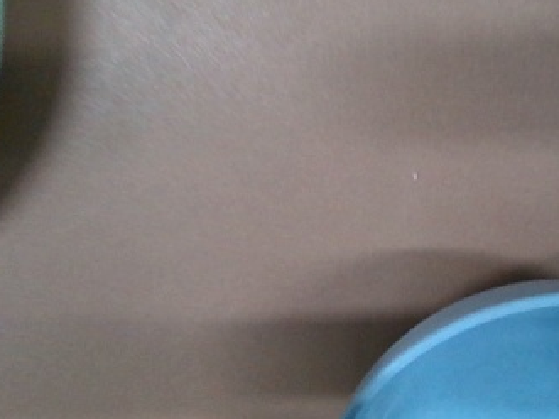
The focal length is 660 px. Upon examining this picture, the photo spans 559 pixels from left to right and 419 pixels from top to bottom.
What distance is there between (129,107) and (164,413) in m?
0.105

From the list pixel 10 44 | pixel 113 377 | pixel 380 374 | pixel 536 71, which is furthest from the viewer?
pixel 113 377

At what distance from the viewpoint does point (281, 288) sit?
216 millimetres

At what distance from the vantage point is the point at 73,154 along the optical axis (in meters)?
0.217

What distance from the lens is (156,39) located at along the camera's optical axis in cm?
20.4

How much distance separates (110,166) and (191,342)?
0.063 m

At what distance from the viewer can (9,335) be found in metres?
0.236

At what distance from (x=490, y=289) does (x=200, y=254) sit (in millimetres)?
93

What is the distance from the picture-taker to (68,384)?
0.237m

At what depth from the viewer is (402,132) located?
198 millimetres

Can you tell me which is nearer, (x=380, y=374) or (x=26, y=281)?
(x=380, y=374)

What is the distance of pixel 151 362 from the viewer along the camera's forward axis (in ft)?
0.755

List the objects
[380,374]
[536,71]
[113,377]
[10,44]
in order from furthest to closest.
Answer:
[113,377] → [10,44] → [536,71] → [380,374]

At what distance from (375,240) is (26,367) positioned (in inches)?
5.06

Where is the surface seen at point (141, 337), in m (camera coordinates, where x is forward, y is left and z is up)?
(0.228, 0.045, -0.043)

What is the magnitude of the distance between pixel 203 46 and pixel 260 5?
0.069 ft

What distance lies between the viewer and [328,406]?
22.3 centimetres

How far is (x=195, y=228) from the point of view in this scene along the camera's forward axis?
21.6 centimetres

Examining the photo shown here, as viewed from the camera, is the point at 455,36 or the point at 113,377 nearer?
the point at 455,36

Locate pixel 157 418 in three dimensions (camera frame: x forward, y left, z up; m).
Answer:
(0.235, 0.042, -0.073)

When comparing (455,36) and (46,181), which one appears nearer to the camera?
(455,36)

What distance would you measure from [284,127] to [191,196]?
3.7 centimetres

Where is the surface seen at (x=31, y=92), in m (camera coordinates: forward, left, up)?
(0.214, 0.073, 0.035)
